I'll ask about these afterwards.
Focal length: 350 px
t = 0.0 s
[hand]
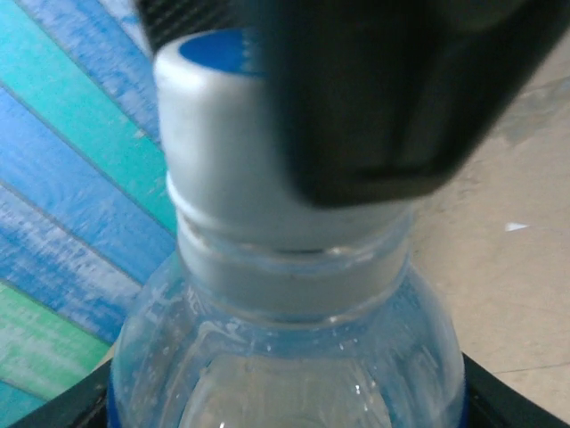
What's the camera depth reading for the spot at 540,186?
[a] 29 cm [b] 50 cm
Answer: a
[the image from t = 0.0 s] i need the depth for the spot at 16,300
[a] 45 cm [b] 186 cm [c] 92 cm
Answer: a
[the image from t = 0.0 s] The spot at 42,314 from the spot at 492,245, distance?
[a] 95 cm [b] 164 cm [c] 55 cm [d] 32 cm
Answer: c
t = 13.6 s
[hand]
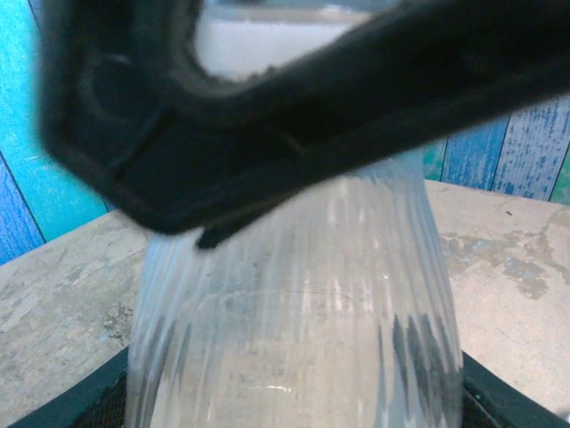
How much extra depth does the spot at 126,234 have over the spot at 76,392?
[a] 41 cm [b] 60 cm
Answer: a
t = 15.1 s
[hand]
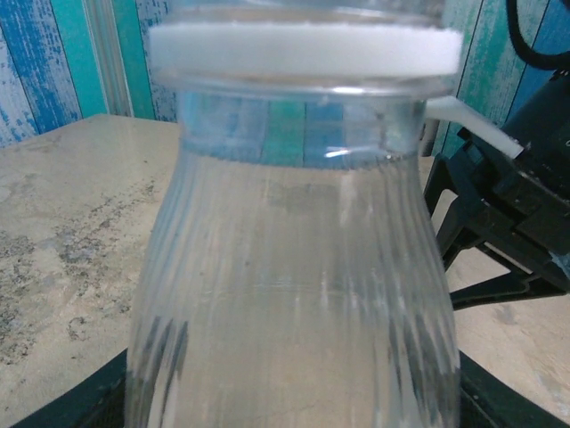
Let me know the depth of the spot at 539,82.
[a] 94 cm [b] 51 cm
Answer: b
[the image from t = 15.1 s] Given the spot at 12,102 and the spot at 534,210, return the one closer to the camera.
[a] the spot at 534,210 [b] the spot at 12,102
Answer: a
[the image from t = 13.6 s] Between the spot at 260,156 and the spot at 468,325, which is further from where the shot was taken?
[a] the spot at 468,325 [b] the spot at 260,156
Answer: a
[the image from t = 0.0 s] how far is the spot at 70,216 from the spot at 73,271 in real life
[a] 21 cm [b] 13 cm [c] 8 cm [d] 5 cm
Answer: c
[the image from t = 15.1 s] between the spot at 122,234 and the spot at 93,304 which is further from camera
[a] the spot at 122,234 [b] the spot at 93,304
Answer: a
